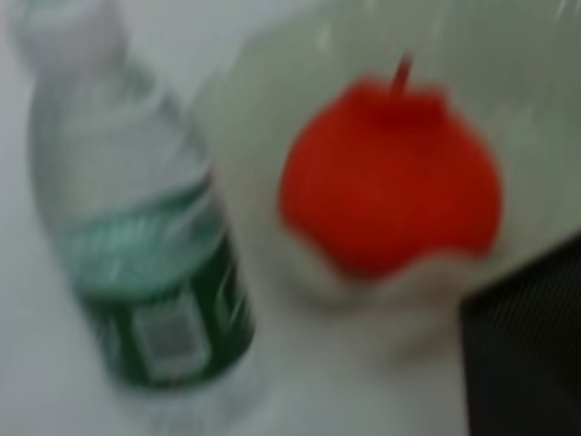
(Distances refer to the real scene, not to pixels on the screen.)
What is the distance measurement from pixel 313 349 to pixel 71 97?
0.16 meters

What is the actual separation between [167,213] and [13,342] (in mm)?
151

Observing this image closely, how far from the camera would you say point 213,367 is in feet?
1.26

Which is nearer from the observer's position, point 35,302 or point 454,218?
point 454,218

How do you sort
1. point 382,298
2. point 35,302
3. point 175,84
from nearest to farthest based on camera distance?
point 382,298, point 35,302, point 175,84

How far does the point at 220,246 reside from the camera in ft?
1.20

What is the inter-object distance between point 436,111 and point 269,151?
0.272ft

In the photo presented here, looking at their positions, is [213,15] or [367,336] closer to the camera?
[367,336]

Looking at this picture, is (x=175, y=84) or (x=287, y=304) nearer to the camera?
(x=287, y=304)

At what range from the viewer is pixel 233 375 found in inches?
15.46

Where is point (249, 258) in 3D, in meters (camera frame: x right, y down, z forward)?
(-0.018, 0.018, 0.476)

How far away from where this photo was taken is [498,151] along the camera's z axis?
19.85 inches

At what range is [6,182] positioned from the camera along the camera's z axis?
1.815 feet

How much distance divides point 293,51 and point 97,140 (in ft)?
0.66

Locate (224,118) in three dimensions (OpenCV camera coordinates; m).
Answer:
(-0.029, -0.043, 0.480)

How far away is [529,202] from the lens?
471 mm

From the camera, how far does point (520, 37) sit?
52.0 cm

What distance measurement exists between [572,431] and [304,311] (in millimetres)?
192

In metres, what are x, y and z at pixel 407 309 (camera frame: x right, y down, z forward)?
(0.047, 0.037, 0.439)

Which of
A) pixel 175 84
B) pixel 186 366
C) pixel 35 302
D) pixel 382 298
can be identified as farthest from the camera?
pixel 175 84

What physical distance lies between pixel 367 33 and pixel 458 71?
0.05 meters

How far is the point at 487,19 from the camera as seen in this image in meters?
0.53

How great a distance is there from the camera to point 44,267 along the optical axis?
49.5 cm
